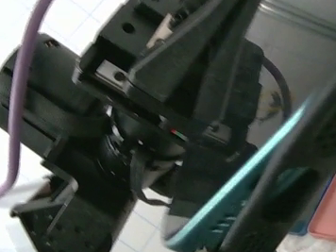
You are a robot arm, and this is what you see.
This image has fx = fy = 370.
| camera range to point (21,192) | 31 centimetres |
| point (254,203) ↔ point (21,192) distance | 29 centimetres |
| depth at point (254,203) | 6 centimetres |
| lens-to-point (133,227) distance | 81 centimetres |
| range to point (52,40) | 26 centimetres |
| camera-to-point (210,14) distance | 14 centimetres |
